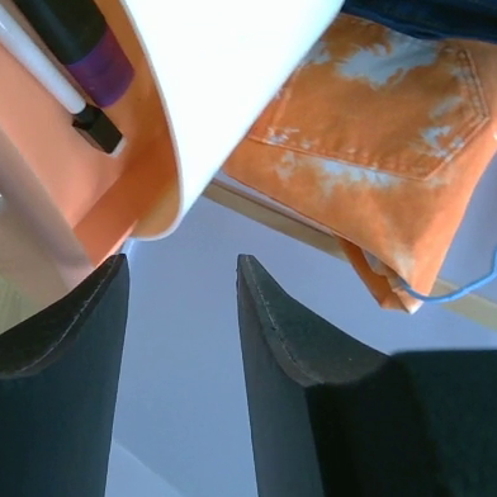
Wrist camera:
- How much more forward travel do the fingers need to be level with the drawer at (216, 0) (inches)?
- 2.9 inches.
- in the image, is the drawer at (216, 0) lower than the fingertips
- No.
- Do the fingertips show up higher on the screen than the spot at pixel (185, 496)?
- Yes.
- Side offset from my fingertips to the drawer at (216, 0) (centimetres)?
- Something like 1.2 centimetres to the right.
